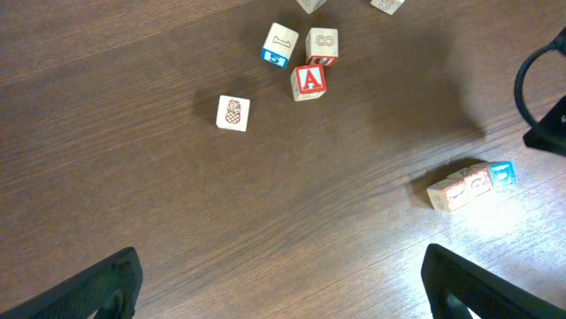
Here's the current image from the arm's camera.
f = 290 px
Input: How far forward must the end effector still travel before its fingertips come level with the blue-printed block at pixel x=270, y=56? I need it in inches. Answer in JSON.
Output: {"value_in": 10.1}
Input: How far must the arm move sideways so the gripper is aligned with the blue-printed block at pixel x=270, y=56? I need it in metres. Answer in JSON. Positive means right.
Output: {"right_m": -0.015}
